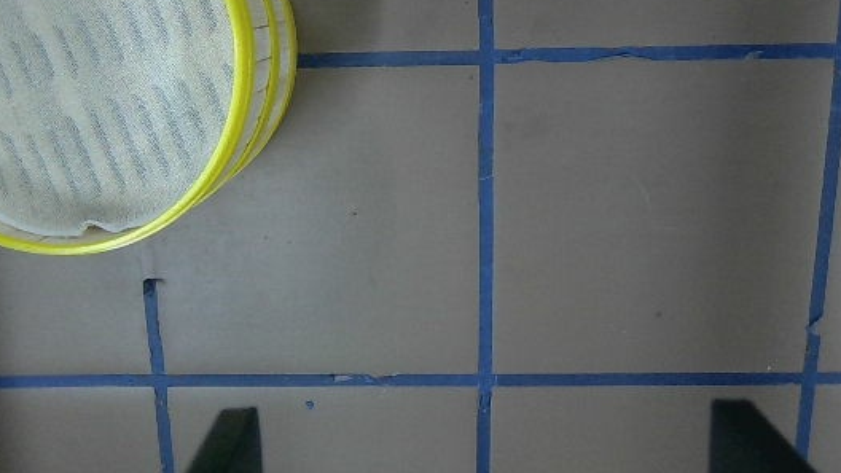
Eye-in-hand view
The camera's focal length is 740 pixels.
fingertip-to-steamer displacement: 8.3 inches to the left, 3.8 inches up and 10.3 inches forward
